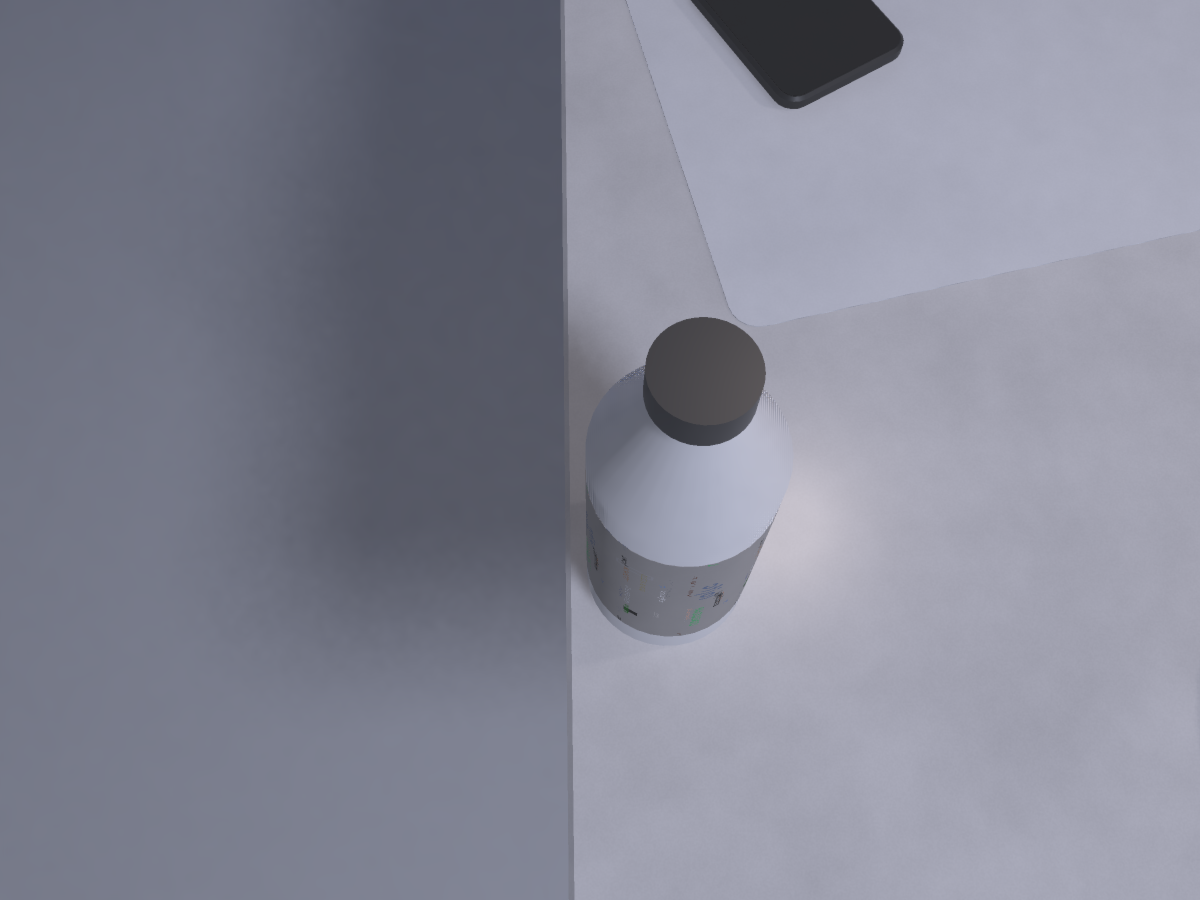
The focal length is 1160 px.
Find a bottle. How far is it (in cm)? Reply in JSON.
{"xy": [683, 483], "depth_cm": 30.7}
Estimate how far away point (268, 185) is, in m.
1.474
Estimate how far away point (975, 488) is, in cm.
45.6
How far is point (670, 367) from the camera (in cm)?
28.7
